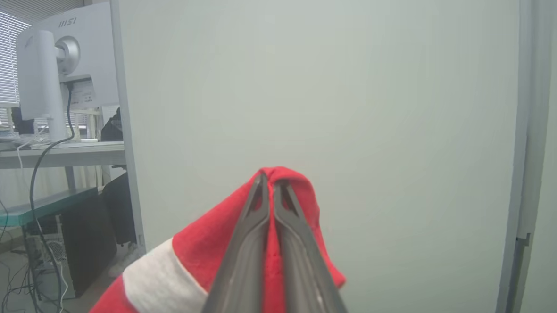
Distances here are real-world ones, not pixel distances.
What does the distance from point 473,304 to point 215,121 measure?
746mm

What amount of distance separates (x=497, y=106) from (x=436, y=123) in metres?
0.136

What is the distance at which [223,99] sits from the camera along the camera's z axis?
0.539m

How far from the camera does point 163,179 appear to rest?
0.575 meters

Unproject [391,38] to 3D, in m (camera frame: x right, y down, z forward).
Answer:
(0.244, -0.254, 0.495)

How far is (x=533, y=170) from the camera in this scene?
512 millimetres

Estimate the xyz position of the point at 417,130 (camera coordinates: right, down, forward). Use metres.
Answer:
(0.307, -0.058, 0.517)

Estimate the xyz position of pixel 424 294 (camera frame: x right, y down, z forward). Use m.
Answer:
(0.343, 0.325, 0.552)

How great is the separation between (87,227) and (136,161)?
959 millimetres

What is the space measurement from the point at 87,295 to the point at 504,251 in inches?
63.82

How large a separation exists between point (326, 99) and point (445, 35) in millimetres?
287

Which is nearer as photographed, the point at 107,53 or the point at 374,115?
the point at 374,115

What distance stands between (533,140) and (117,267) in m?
1.804

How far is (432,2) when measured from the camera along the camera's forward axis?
47.6 cm

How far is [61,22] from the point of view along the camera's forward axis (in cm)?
58.7

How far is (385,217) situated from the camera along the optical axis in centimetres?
54.4

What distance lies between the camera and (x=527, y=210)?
0.521 meters

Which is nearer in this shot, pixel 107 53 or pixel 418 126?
pixel 418 126

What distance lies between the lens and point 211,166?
56.2 cm

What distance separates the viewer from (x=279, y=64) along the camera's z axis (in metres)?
0.519
